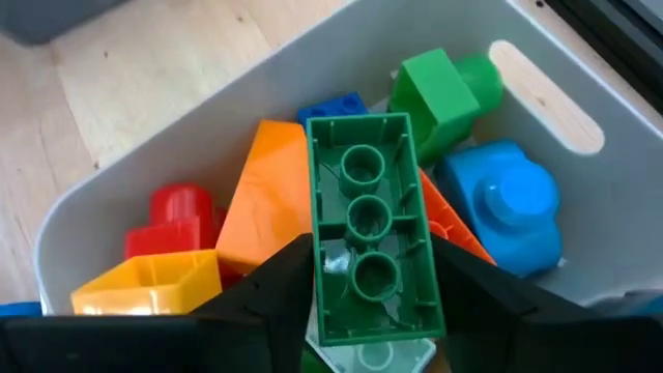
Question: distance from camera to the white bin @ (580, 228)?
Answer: Roughly 13.1cm.

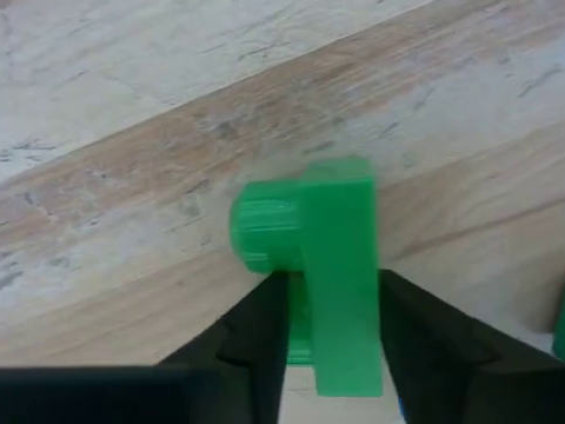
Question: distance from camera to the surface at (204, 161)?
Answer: Roughly 11.4cm.

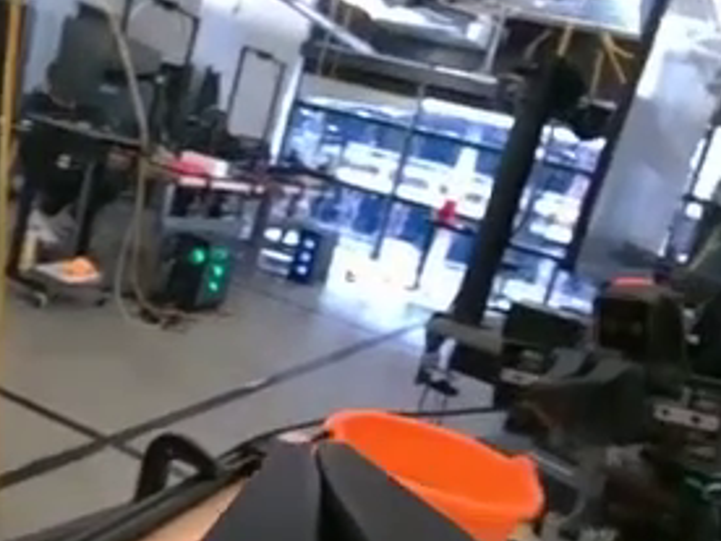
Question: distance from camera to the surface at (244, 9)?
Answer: Roughly 506.0cm.

